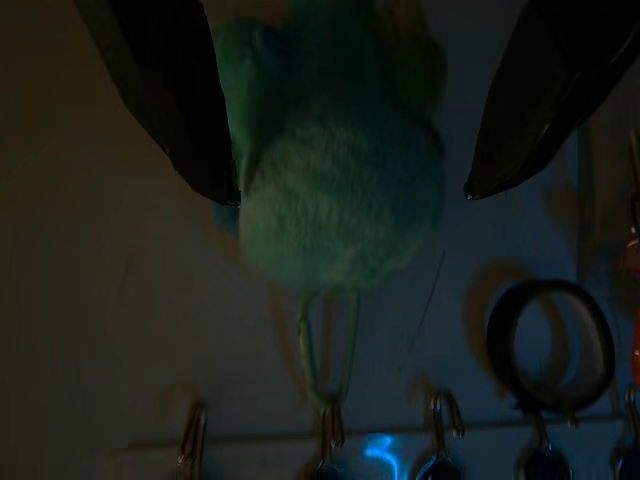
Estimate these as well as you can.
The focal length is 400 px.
How far away from the viewer does pixel (405,258) sit? Answer in inches. Round it. Write numbers in words.
four inches
Relative to the camera, is pixel (262,425) farther off than pixel (245,101)?
yes
Estimate the camera's range to pixel (270,260). Answer in inches. Round it. Write numbers in words.
four inches
Is the distance from the camera to pixel (492,389) smaller than the distance from the camera to pixel (289,66)?
no
Checking: how far is pixel (189,391) from my camera right now? Answer in inches. Round it. Write numbers in words.
six inches
